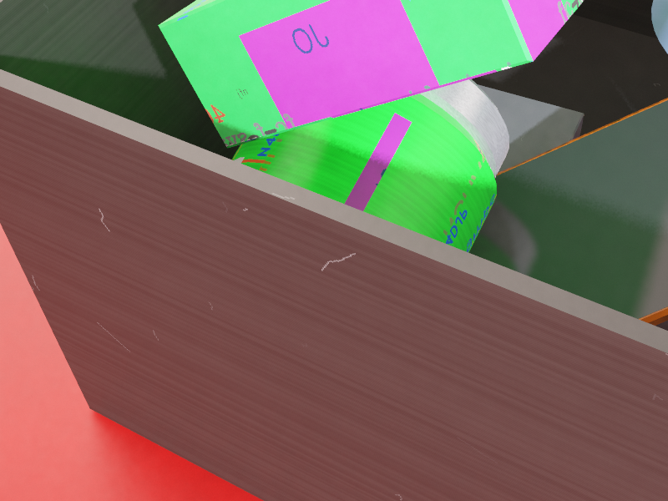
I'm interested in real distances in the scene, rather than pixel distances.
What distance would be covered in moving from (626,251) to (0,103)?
0.212 meters

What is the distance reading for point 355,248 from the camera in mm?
200

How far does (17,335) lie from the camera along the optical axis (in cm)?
39.3

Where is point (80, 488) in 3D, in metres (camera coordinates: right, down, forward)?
(-0.090, 0.085, 0.349)

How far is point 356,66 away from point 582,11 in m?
0.301

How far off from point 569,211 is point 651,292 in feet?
0.138

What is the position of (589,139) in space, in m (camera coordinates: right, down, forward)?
(0.095, -0.041, 0.363)

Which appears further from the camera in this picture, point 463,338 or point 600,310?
point 463,338

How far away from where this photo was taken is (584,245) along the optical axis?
1.129 feet

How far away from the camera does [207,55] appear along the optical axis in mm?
247

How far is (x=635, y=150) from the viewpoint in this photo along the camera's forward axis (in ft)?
1.165

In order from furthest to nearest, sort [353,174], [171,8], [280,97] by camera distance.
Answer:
[171,8]
[353,174]
[280,97]

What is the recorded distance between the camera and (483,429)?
0.741 feet

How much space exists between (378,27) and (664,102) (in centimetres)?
18.3

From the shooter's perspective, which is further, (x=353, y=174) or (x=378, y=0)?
(x=353, y=174)

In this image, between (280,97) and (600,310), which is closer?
(600,310)

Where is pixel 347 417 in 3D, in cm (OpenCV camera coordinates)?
(0.4, 4.4, 25.8)

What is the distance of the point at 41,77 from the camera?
27.1 centimetres

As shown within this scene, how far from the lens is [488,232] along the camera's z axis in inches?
14.06

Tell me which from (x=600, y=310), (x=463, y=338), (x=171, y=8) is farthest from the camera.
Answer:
(x=171, y=8)

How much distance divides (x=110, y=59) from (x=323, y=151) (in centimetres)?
7.0

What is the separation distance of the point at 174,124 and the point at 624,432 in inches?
7.84

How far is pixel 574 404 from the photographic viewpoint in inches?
7.85
